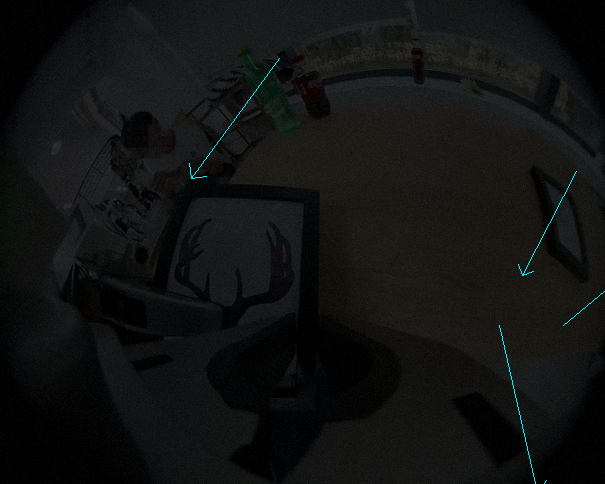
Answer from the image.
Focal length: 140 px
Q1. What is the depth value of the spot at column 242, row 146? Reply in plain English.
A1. About 1.52 m from the camera.

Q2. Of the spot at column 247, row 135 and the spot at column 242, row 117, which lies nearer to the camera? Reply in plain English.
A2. The spot at column 242, row 117, I think.

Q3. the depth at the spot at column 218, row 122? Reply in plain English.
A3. The camera is 1.26 m from the spot at column 218, row 122.

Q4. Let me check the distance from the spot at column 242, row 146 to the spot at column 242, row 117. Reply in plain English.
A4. roughly 0.52 m

